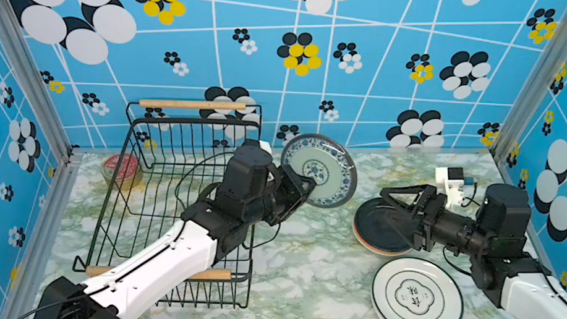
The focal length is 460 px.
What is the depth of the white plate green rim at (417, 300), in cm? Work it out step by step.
Endpoints: (371, 300), (463, 300)
True size ≈ 18.4 cm
Apparent size = 463 - 371 = 92 px
Depth = focal length * true size / apparent size = 460 * 18.4 / 92 = 92.0 cm
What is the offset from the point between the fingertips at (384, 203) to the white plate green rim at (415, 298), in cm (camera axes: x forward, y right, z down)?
10.5, 9.4, 19.7
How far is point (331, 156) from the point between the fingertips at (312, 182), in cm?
6.9
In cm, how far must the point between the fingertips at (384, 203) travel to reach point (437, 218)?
10.3
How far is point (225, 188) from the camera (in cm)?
65.3
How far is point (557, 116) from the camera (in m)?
1.046
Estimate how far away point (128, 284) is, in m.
0.502
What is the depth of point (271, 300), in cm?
95.3
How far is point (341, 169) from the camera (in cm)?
85.3
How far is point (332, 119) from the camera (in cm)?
119.7
